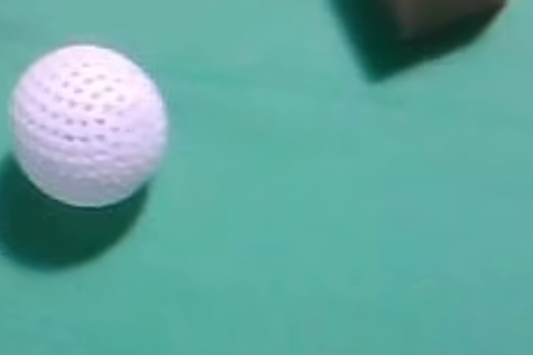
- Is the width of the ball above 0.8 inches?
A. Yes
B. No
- A
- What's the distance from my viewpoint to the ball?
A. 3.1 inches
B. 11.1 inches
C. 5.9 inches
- B
